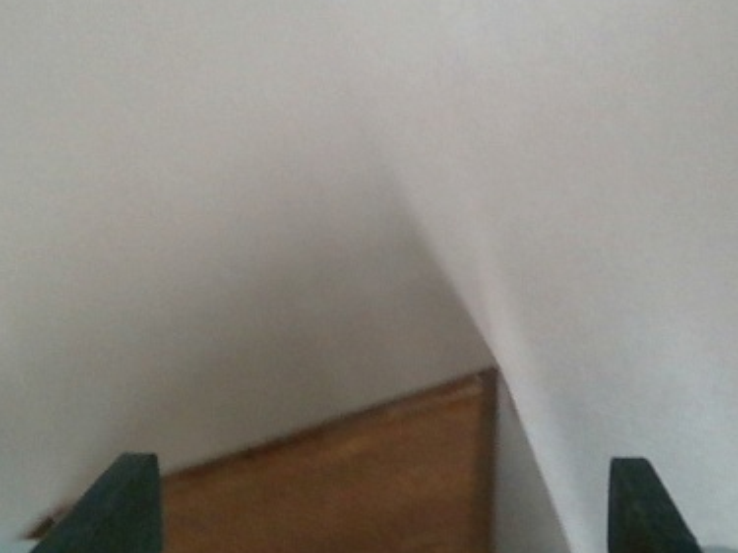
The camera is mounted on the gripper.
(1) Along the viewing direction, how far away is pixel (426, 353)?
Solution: roughly 50.8 cm
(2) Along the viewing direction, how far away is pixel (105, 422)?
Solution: roughly 56.2 cm
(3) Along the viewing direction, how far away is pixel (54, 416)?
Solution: roughly 56.8 cm
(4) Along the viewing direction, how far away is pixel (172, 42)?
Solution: roughly 48.7 cm
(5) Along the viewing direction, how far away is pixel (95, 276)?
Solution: roughly 53.7 cm
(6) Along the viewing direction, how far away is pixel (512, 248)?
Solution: roughly 48.1 cm
